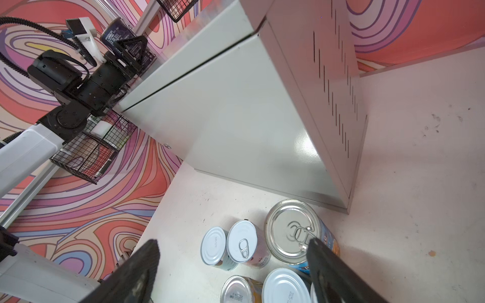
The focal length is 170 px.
Where does the blue-labelled can at (293, 224) sit laterally compared with the fingertips (mm)? Answer in a sentence.

The off-center distance of the blue-labelled can at (293, 224) from the gripper centerline is 94 mm right.

Could you tell me how far to the left or right the pink-labelled can at (248, 250) is from the fingers (mm)? Answer in a sentence.

The lateral move that lines the hand up with the pink-labelled can at (248, 250) is 33 mm right.

What is the depth value of the pink-labelled can at (248, 250) (mm)? Answer in a sentence.

The pink-labelled can at (248, 250) is at a depth of 324 mm.

Estimate the distance from the camera to the blue-labelled can at (293, 224). Answer in mm. Answer in a sentence.

From the viewpoint of this photo, the blue-labelled can at (293, 224) is 254 mm away.

